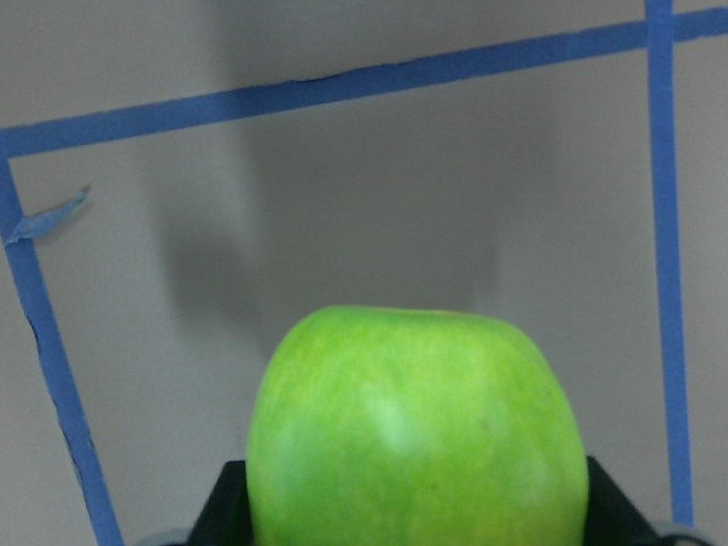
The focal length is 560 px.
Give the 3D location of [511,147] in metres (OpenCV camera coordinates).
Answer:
(0.054, -0.046, 0.207)

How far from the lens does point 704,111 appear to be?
0.212 metres

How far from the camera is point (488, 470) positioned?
4.57 inches

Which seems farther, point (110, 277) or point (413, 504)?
point (110, 277)

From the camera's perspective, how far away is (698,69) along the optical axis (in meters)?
0.208

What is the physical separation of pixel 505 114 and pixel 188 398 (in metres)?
0.159

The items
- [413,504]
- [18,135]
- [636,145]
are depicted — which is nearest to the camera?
[413,504]

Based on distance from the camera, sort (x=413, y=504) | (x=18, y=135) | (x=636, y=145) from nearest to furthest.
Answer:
(x=413, y=504) → (x=18, y=135) → (x=636, y=145)

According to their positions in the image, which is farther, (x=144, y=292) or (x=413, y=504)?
(x=144, y=292)

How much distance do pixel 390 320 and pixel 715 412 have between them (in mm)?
182

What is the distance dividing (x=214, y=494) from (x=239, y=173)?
0.112 meters

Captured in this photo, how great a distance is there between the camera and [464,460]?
116 mm

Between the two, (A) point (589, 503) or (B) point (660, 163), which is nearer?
(A) point (589, 503)

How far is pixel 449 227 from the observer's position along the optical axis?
21.1cm

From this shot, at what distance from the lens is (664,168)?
21.5cm

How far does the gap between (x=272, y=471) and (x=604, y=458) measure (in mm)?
172

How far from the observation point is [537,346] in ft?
0.739

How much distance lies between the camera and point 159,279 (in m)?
0.204

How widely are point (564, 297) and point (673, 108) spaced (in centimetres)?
8.1

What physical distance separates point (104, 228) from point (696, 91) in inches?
8.78

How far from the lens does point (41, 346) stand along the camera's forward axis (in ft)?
0.670

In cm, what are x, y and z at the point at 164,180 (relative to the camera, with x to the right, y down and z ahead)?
(-7.0, -3.3, 19.7)

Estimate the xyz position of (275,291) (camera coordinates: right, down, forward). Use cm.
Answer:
(-3.3, 0.7, 20.9)
